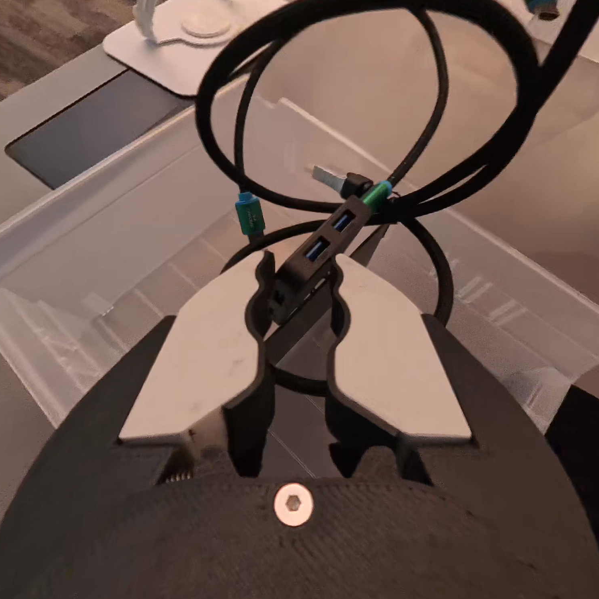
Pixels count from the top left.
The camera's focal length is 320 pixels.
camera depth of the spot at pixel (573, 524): 0.053 m.
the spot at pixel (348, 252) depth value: 0.234 m.
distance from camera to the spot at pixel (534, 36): 0.406 m.
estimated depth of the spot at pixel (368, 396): 0.072 m.
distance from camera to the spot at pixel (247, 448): 0.228 m.
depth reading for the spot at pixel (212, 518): 0.051 m.
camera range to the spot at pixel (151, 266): 0.269 m.
